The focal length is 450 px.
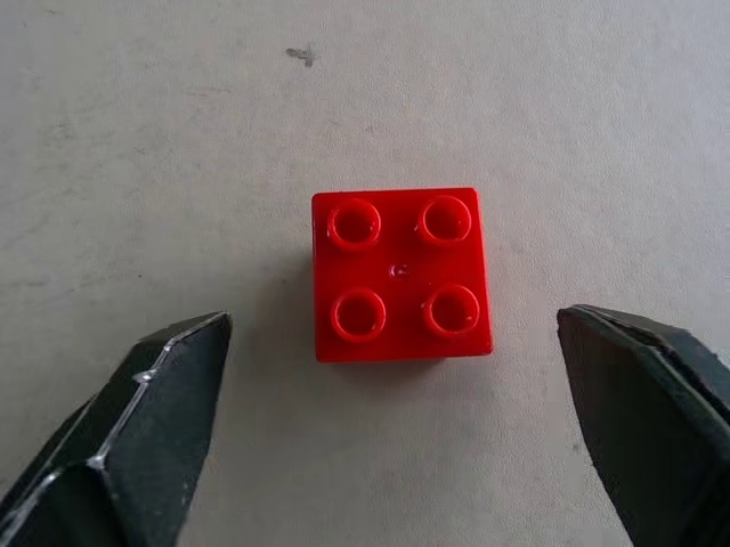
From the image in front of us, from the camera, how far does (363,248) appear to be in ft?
0.292

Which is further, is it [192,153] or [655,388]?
[192,153]

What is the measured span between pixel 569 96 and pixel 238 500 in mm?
140

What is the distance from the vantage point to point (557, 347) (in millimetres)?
113

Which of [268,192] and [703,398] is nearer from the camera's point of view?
[703,398]

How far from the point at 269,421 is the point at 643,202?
0.115 metres

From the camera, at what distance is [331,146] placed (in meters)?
0.124

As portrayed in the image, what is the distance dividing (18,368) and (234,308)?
5.3 cm

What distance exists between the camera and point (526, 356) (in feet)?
0.365

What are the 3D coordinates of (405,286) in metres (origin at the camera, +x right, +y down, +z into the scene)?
(0.009, 0.002, 0.089)

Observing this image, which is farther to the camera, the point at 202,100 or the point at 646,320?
the point at 202,100

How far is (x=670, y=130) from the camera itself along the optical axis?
12.9cm

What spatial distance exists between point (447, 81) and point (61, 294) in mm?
119

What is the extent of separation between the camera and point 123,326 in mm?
108

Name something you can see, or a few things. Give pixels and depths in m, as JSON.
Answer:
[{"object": "red cube", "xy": [402, 275], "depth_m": 0.090}]

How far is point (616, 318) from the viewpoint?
82mm

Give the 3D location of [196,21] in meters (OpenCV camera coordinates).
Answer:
(-0.048, -0.074, 0.129)

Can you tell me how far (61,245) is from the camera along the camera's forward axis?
0.369 feet
